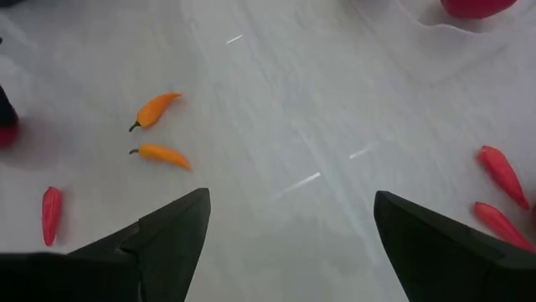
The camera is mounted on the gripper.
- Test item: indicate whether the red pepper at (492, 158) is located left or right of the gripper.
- Right
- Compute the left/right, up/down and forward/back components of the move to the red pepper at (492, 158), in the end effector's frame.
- Right 0.182 meters; down 0.032 meters; forward 0.122 meters
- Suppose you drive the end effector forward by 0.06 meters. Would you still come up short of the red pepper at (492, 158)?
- Yes
